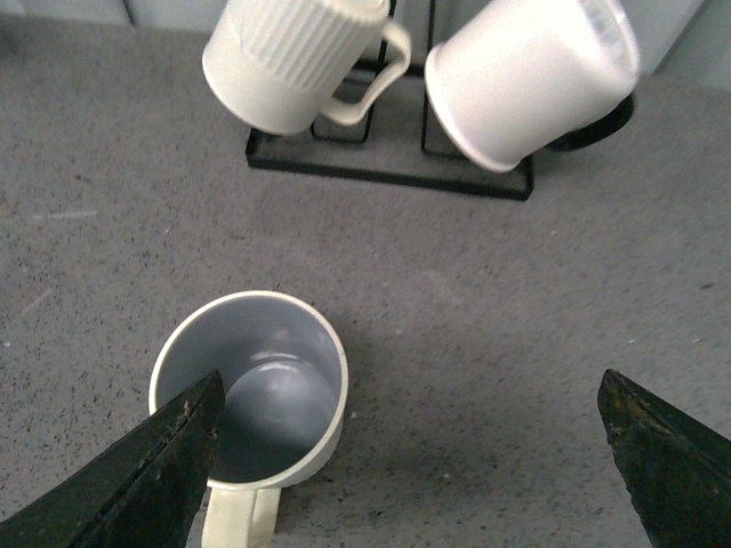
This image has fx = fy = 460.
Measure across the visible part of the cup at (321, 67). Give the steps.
Real span ~ 12.7 cm
Endpoints: (203, 67), (408, 67)
Span in pixels = 408 - 203 = 205 px
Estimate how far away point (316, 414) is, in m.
0.273
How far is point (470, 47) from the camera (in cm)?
25.7
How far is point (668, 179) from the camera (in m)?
0.380
